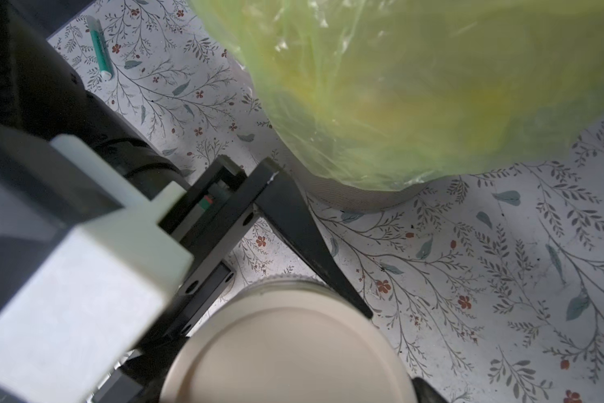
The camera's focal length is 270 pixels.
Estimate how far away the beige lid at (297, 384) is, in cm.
8.2
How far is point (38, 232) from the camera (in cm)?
4.7
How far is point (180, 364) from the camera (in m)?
0.083
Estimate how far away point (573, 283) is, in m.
0.303
